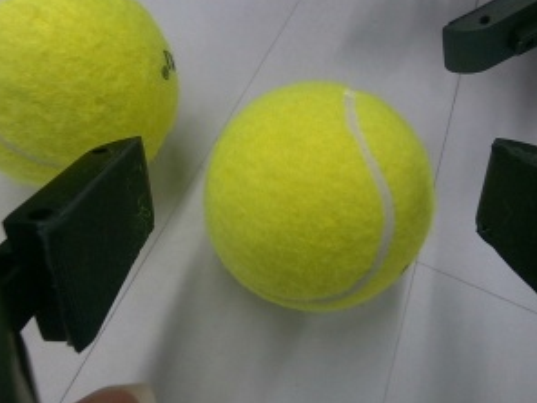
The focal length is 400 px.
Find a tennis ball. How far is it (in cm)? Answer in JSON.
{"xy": [320, 193], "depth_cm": 8.9}
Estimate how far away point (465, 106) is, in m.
0.20
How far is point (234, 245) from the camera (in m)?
0.10
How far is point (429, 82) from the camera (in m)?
0.20
